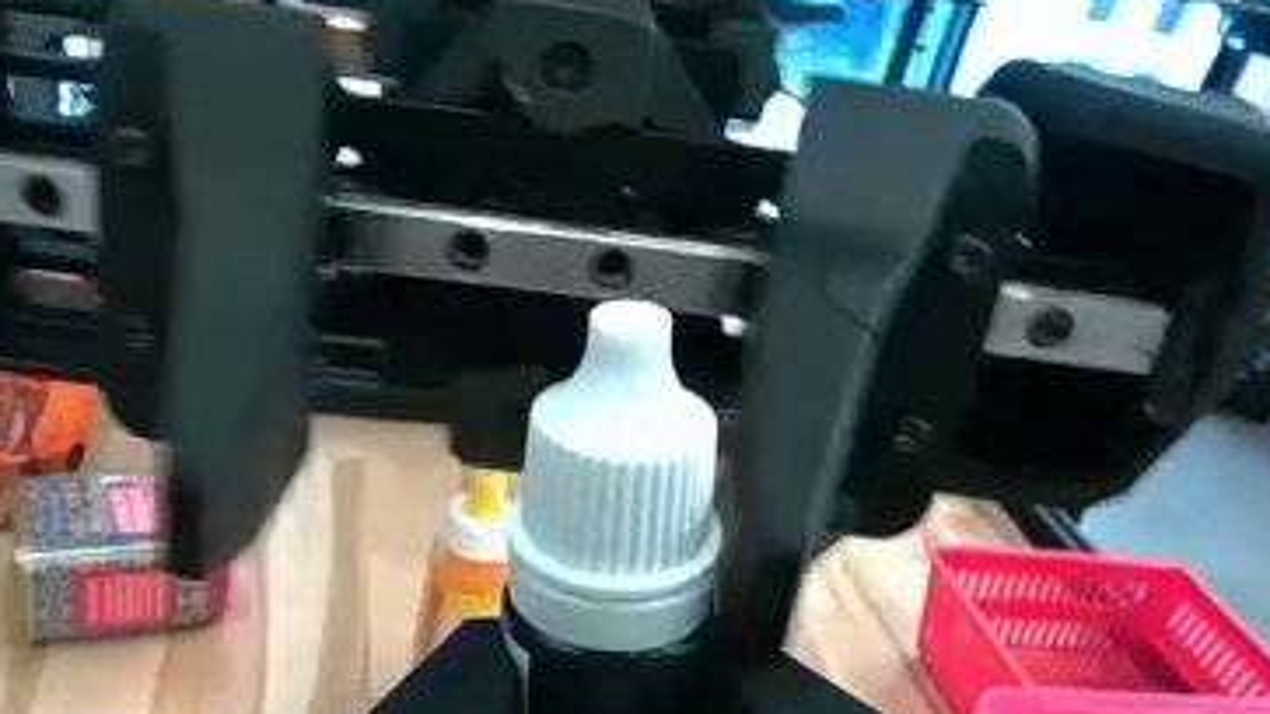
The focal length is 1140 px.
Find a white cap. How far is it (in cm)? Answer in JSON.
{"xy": [614, 526], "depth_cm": 8.3}
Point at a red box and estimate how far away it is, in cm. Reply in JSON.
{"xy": [1044, 617], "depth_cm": 58.2}
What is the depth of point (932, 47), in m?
3.983
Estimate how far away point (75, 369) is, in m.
0.173
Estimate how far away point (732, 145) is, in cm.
15.4
